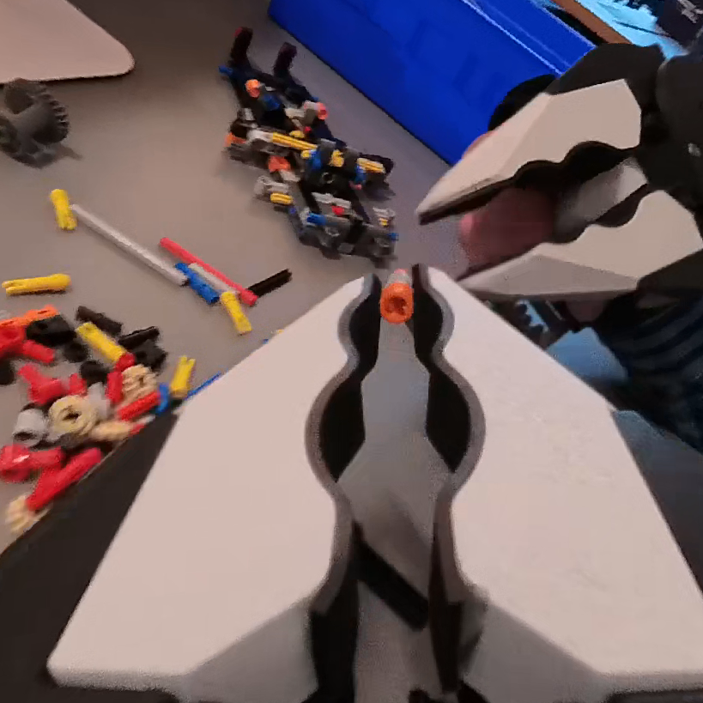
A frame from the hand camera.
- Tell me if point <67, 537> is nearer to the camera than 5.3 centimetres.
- No.
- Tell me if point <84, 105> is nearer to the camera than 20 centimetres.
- No.
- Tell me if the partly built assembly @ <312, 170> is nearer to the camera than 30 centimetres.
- No.
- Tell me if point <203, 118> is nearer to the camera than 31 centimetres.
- No.
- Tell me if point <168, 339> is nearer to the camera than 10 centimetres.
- No.
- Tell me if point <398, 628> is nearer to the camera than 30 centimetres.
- Yes.
